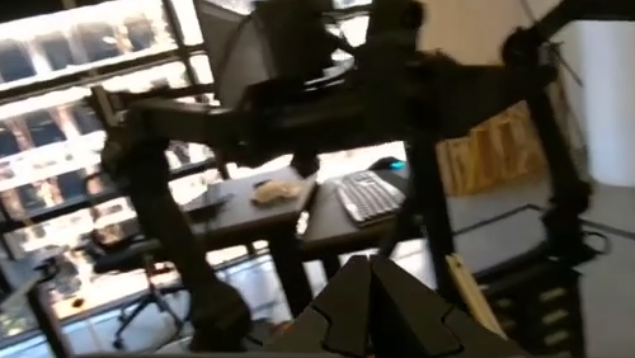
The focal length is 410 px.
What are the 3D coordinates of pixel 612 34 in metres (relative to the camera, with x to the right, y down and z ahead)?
(1.973, -0.963, 2.725)

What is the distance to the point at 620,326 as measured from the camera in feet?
5.398

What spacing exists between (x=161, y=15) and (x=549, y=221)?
9.357 feet

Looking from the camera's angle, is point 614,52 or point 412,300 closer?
point 412,300

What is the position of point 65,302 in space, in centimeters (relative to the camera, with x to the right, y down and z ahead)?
(-146.9, 72.3, 237.6)

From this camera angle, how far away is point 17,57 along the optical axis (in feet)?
8.950

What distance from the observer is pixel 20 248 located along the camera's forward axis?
9.654ft

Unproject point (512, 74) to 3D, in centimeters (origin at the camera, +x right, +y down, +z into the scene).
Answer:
(13.9, -7.5, 29.3)

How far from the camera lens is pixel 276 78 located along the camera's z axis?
1.177 ft

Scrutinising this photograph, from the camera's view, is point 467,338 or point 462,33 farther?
point 462,33

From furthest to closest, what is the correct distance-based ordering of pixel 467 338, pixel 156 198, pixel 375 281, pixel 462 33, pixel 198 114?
pixel 462 33 → pixel 156 198 → pixel 198 114 → pixel 375 281 → pixel 467 338

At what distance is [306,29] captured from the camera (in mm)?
338

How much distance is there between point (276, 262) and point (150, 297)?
211.0 centimetres

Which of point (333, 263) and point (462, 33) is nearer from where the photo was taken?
point (333, 263)

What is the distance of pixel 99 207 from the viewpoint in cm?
298.6

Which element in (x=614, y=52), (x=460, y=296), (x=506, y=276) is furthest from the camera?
(x=614, y=52)

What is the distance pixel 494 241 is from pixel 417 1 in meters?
2.693

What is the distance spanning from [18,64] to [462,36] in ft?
10.219

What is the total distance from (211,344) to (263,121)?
348 millimetres

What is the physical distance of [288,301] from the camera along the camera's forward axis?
1033 mm

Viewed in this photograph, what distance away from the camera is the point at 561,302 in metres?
0.682

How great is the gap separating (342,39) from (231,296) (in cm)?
39.2

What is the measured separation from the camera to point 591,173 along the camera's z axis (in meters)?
3.214
